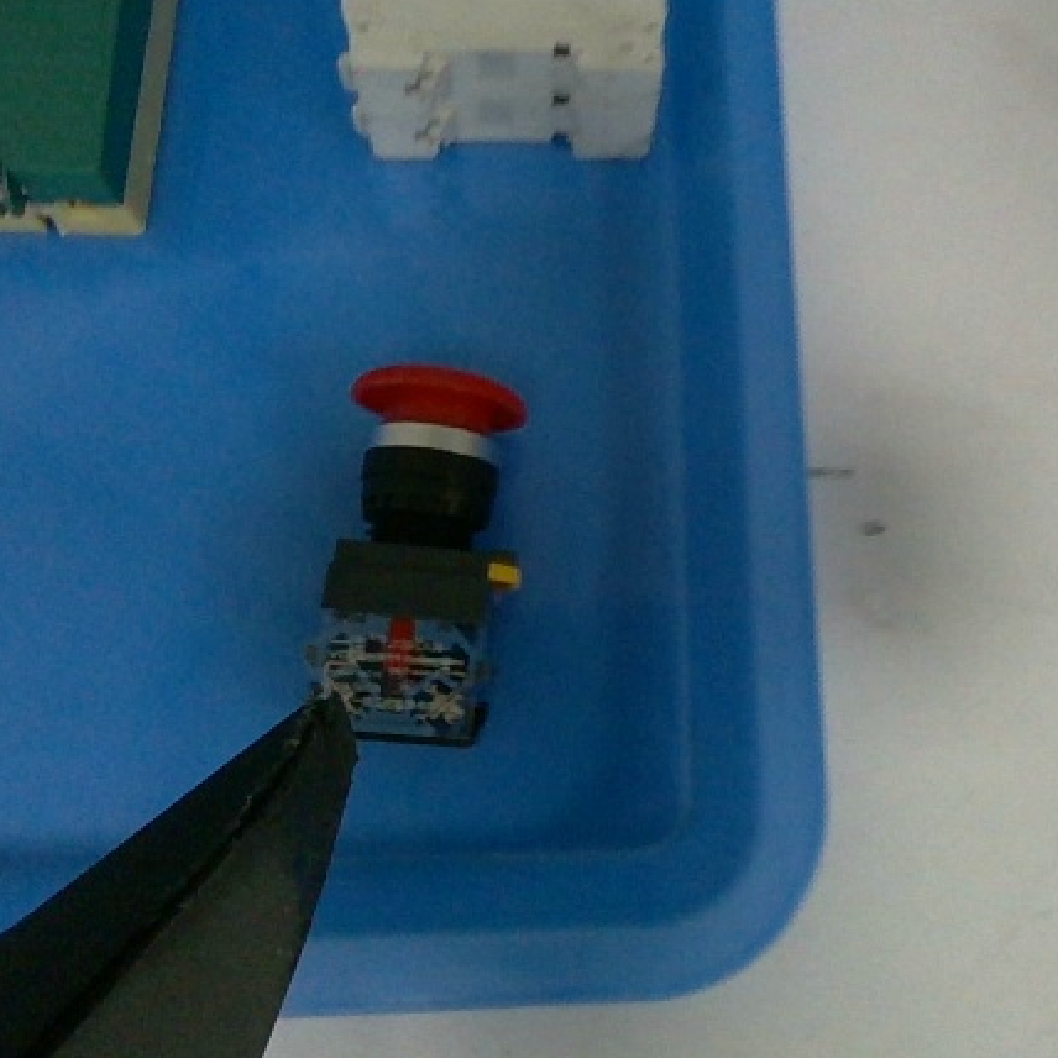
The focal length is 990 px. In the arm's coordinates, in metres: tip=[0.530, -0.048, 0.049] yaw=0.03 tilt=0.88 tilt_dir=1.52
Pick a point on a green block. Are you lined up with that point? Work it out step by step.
Green block: at (30, 67)
Spot straight below the gripper: (619, 789)
Offset right in the image ≈ -0.141 m
Offset up in the image ≈ 0.149 m
Image right, in the arm's axes = (cos(yaw), sin(yaw)) = (cos(0.03), sin(0.03)) = (1.000, 0.030)
Image up, in the arm's axes = (-sin(yaw), cos(yaw)) = (-0.030, 1.000)
Move = offset right × image right + offset up × image up = -0.141 × (1.000, 0.030) + 0.149 × (-0.030, 1.000) = (-0.145, 0.145) m
New position = tip + move = (0.530, -0.048) + (-0.145, 0.145) = (0.385, 0.097) m
Length of the move = √((-0.145)² + 0.145²) = 0.205 m
Lined up (within 0.02 m)? 0.205 ≥ 0.02, so no
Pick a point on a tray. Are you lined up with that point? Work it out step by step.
Tray: at (784, 515)
Spot straight below the gripper: (619, 789)
Offset right in the image ≈ 0.032 m
Offset up in the image ≈ 0.056 m
Image right, in the arm's axes = (cos(yaw), sin(yaw)) = (cos(0.03), sin(0.03)) = (1.000, 0.030)
Image up, in the arm's axes = (-sin(yaw), cos(yaw)) = (-0.030, 1.000)
Move = offset right × image right + offset up × image up = 0.032 × (1.000, 0.030) + 0.056 × (-0.030, 1.000) = (0.030, 0.057) m
New position = tip + move = (0.530, -0.048) + (0.030, 0.057) = (0.560, 0.009) m
Length of the move = √(0.030² + 0.057²) = 0.064 m
Lined up (within 0.02 m)? 0.064 ≥ 0.02, so no
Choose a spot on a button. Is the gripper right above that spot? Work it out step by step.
Button: at (421, 564)
Spot straight below the gripper: (619, 789)
Offset right in the image ≈ -0.044 m
Offset up in the image ≈ 0.040 m
Image right, in the arm's axes = (cos(yaw), sin(yaw)) = (cos(0.03), sin(0.03)) = (1.000, 0.030)
Image up, in the arm's axes = (-sin(yaw), cos(yaw)) = (-0.030, 1.000)
Move = offset right × image right + offset up × image up = -0.044 × (1.000, 0.030) + 0.040 × (-0.030, 1.000) = (-0.045, 0.039) m
New position = tip + move = (0.530, -0.048) + (-0.045, 0.039) = (0.485, -0.009) m
Length of the move = √((-0.045)² + 0.039²) = 0.060 m
Lined up (within 0.02 m)? 0.060 ≥ 0.02, so no
